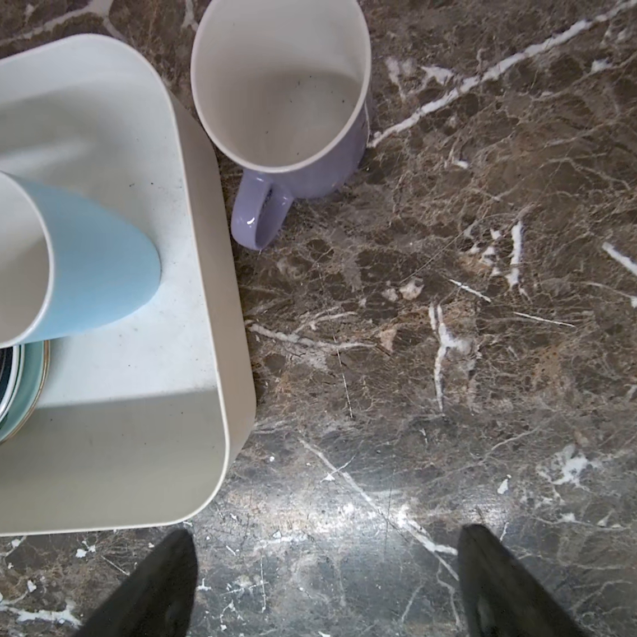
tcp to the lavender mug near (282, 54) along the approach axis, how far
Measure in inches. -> 8.4 in
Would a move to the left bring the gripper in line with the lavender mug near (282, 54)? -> Yes
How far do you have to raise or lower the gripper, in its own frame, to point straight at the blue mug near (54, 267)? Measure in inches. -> 1.3 in up
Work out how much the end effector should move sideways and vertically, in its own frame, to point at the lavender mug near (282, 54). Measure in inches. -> 1.0 in left; 5.0 in up
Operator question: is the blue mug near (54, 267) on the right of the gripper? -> No
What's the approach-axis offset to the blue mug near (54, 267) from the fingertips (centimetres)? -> 11.6 cm
